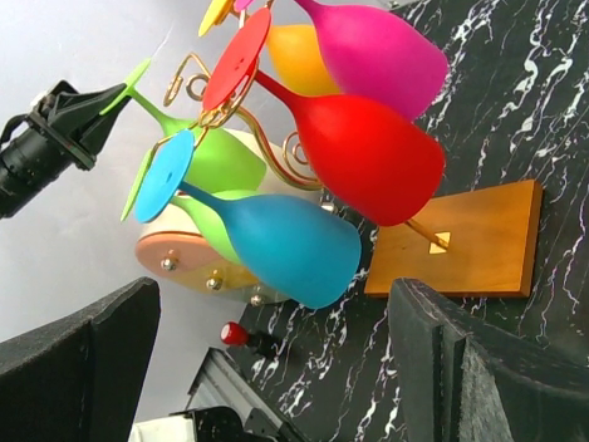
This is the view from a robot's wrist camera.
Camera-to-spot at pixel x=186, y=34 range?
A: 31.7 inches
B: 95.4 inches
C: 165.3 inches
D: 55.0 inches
A

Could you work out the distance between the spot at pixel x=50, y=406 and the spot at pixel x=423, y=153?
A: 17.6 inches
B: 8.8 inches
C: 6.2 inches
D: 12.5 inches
D

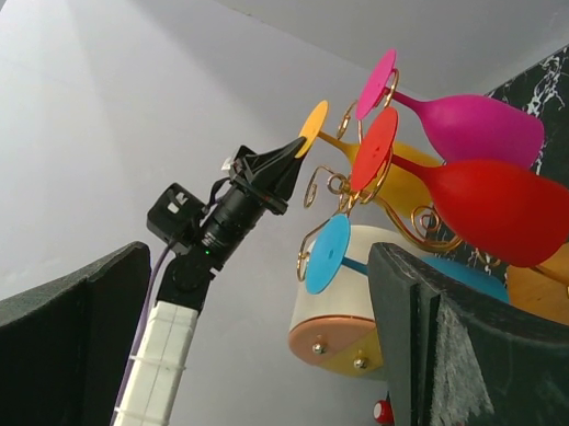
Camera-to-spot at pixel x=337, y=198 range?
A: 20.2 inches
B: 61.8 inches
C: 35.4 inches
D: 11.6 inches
C

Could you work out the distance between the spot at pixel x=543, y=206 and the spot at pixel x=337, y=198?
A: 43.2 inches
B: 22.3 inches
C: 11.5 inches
B

